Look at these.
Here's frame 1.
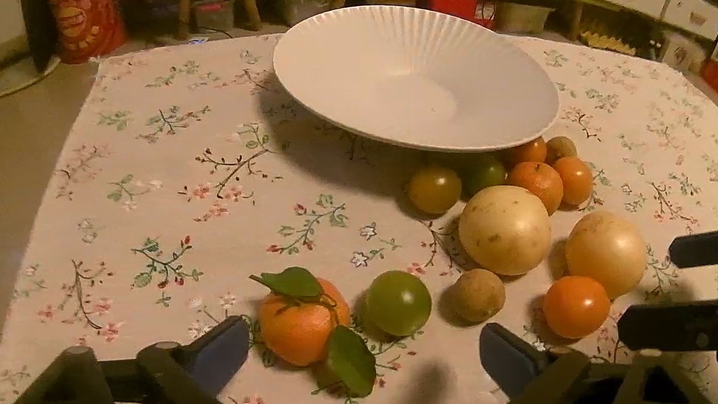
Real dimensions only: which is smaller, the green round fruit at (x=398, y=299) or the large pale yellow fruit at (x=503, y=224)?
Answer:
the green round fruit
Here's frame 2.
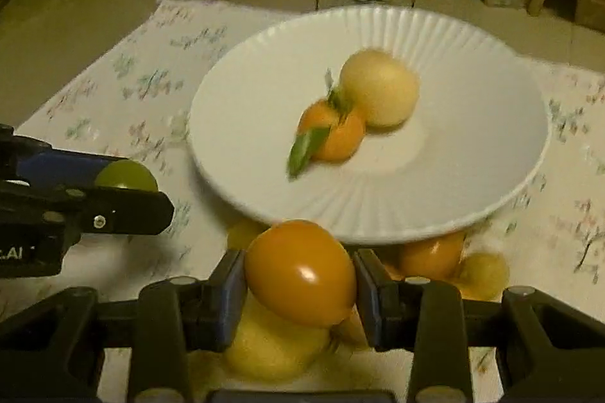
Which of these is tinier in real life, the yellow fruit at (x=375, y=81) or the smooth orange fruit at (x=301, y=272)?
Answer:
the smooth orange fruit
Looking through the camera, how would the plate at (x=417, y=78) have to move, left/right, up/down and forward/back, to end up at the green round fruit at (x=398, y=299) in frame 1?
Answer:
1.2 inches to the left, 6.2 inches down, 5.9 inches back
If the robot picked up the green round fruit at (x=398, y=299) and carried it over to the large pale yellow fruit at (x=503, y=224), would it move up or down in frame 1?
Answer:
up
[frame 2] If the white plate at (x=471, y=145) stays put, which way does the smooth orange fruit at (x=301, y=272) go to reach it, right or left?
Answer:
right
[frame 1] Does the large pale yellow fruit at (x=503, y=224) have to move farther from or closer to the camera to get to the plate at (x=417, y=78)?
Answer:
farther
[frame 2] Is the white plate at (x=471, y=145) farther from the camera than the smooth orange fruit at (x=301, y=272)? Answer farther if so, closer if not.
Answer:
farther
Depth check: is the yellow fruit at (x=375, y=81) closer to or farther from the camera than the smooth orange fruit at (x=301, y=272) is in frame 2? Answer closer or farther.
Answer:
farther
